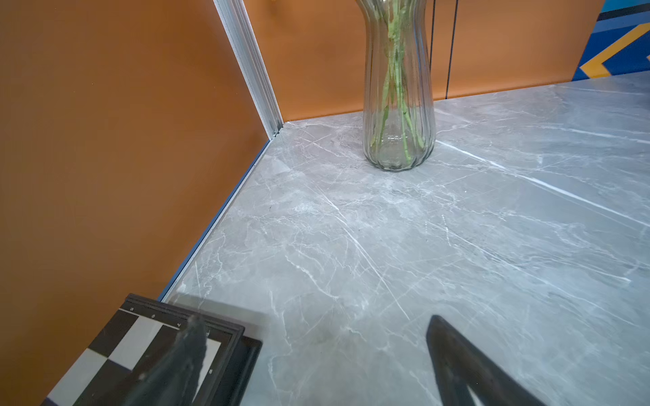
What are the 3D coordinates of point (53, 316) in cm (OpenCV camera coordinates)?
(-27.4, 11.5, 23.6)

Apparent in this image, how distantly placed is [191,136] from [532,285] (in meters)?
0.48

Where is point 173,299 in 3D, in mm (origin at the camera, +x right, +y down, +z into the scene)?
(-175, 115, 278)

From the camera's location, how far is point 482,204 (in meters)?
0.26

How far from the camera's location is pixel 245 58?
51.1cm

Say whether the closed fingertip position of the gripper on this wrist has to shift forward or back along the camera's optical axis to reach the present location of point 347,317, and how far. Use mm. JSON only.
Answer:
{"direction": "forward", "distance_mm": 117}

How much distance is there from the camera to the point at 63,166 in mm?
244

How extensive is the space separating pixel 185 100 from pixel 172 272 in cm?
26.2

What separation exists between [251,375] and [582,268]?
295 millimetres

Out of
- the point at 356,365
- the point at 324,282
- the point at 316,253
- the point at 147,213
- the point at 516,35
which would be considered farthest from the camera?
the point at 516,35

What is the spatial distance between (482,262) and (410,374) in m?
0.12

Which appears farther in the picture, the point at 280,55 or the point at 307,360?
the point at 280,55

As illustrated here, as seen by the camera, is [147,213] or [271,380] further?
[147,213]

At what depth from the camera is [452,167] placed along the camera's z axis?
312 millimetres

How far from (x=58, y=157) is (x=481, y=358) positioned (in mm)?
376

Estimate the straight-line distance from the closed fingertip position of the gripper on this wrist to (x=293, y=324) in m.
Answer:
0.14

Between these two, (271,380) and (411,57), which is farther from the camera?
(411,57)

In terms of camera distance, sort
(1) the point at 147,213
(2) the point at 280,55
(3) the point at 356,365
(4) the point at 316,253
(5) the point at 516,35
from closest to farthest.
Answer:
(3) the point at 356,365 → (4) the point at 316,253 → (1) the point at 147,213 → (5) the point at 516,35 → (2) the point at 280,55

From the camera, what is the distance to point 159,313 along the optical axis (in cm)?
22.2

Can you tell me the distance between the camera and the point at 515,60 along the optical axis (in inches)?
16.60

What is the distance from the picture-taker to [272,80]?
0.56 metres

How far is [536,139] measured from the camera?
0.31 meters

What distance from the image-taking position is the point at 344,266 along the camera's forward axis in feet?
0.82

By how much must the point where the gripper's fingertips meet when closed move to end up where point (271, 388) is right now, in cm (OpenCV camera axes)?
(-3.7, 9.6, 9.4)

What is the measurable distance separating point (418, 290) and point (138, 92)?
41.9cm

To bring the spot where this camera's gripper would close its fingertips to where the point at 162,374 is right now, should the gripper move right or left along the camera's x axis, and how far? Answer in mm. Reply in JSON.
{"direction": "left", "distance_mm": 46}

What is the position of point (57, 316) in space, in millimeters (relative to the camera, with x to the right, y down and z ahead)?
(-272, 116, 238)
